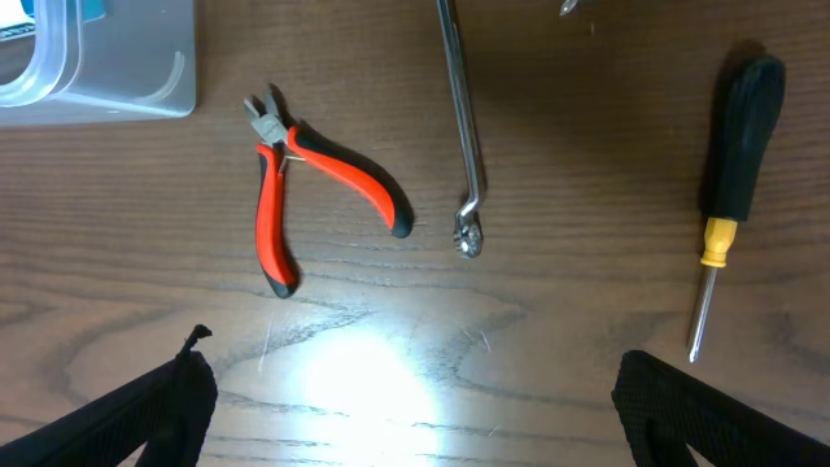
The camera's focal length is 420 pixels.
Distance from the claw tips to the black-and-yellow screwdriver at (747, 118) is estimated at 20.2 cm.
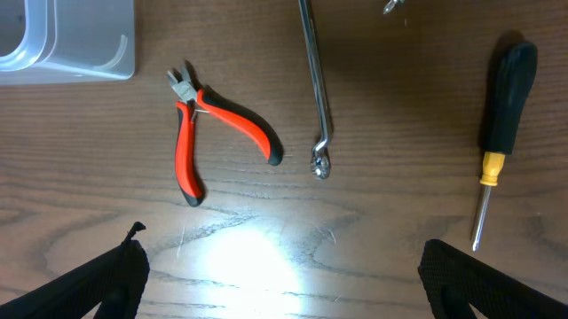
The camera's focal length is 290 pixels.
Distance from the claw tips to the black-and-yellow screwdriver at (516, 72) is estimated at 20.6 cm.
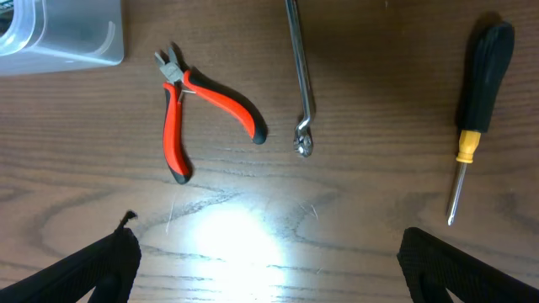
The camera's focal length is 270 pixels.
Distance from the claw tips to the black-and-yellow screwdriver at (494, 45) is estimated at 21.0 cm.
